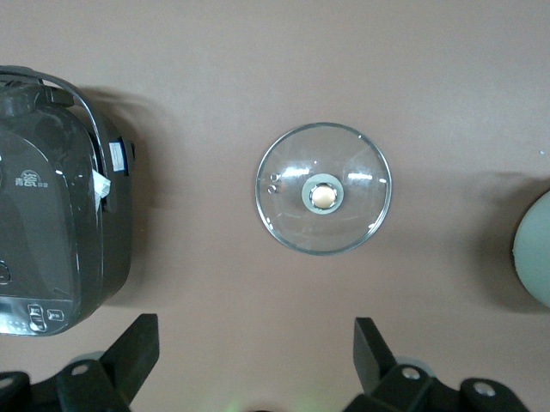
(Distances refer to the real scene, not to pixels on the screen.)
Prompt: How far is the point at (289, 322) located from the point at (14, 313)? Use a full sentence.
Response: The vector from the point at (289, 322) to the point at (14, 313) has a length of 44.8 centimetres.

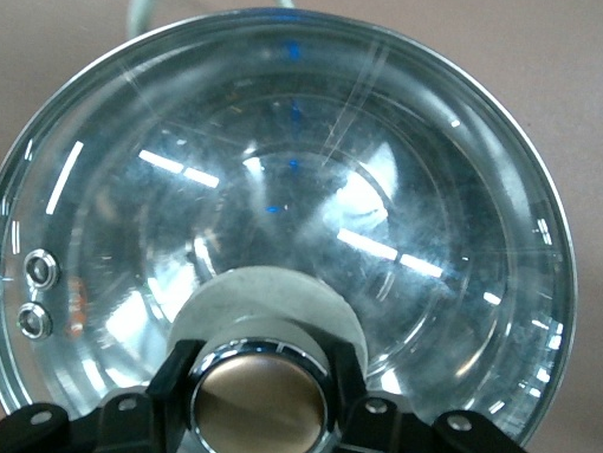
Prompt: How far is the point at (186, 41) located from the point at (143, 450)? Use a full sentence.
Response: The vector from the point at (186, 41) to the point at (143, 450) has a length of 13.0 centimetres.

